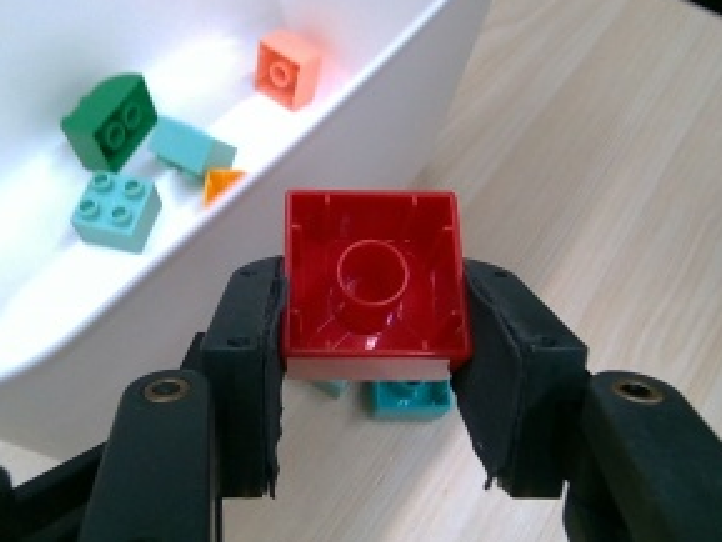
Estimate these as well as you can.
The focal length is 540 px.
distance camera the red brick near (370, 275)
Give it in centimeters. Return JSON.
Answer: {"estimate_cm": 10.1}
Between point (458, 333) and point (153, 380), what's closest to the camera? Return JSON.
Answer: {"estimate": "point (153, 380)"}
Of point (568, 226) and point (1, 418), which sits deeper in the scene? Return JSON.
Answer: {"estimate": "point (568, 226)"}
Give me the range from the camera to point (495, 196). Give it in centimeters. Return JSON.
Answer: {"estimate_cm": 31.5}
Give the depth of point (353, 488) relative to the camera. Give it in centimeters. Return JSON.
Answer: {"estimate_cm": 22.9}
Distance from point (568, 226) to the red brick near (370, 275) in centimeters? Return JSON.
Answer: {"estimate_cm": 24.0}
How far does point (718, 151) lie from the point of view of this shot in centimeters? Return JSON.
Answer: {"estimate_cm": 35.3}
